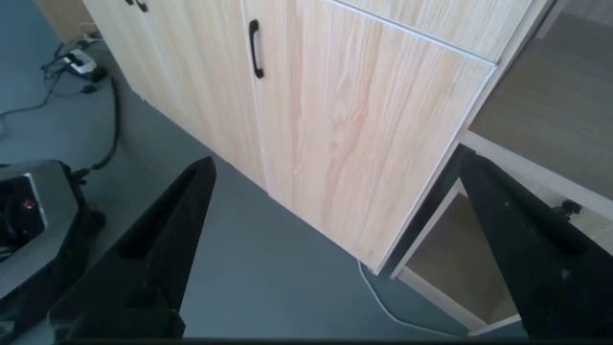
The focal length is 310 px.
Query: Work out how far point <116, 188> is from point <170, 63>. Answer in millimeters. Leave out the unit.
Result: 565
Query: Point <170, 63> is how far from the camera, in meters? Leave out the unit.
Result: 0.914
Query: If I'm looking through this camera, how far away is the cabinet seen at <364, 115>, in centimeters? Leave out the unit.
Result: 57.4
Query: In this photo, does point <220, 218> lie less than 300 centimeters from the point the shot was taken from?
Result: yes
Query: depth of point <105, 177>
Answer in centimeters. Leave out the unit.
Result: 121.3
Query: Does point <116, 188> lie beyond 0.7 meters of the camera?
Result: yes
